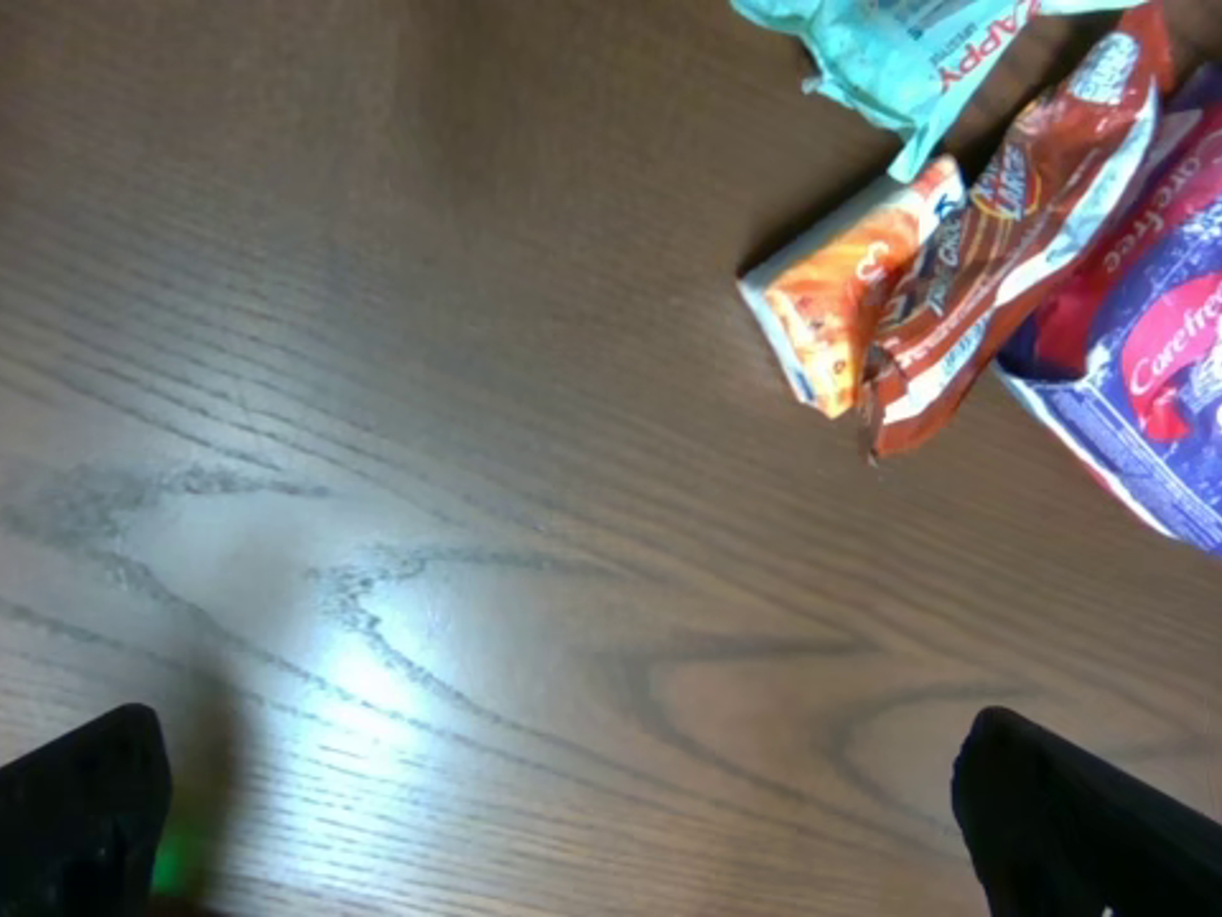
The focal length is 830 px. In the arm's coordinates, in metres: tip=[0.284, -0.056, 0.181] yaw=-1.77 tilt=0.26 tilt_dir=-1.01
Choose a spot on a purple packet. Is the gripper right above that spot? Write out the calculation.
Purple packet: at (1182, 360)
Spot straight below the gripper: (447, 402)
Gap right in the image ≈ 0.220 m
Gap up in the image ≈ 0.022 m
Image right, in the arm's axes = (cos(yaw), sin(yaw)) = (cos(-1.77), sin(-1.77)) = (-0.198, -0.980)
Image up, in the arm's axes = (-sin(yaw), cos(yaw)) = (0.980, -0.198)
Move = gap right × image right + gap up × image up = 0.220 × (-0.198, -0.980) + 0.022 × (0.980, -0.198) = (-0.022, -0.220) m
Goal = tip + move = (0.284, -0.056) + (-0.022, -0.220) = (0.262, -0.276) m
Distance to move = √((-0.022)² + (-0.220)²) = 0.221 m
Lined up (within 0.02 m)? 0.221 ≥ 0.02, so no
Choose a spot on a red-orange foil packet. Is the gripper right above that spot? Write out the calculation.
Red-orange foil packet: at (1006, 243)
Spot straight below the gripper: (447, 402)
Gap right in the image ≈ 0.165 m
Gap up in the image ≈ 0.056 m
Image right, in the arm's axes = (cos(yaw), sin(yaw)) = (cos(-1.77), sin(-1.77)) = (-0.198, -0.980)
Image up, in the arm's axes = (-sin(yaw), cos(yaw)) = (0.980, -0.198)
Move = gap right × image right + gap up × image up = 0.165 × (-0.198, -0.980) + 0.056 × (0.980, -0.198) = (0.022, -0.173) m
Goal = tip + move = (0.284, -0.056) + (0.022, -0.173) = (0.306, -0.229) m
Distance to move = √(0.022² + (-0.173)²) = 0.174 m
Lined up (within 0.02 m)? 0.174 ≥ 0.02, so no
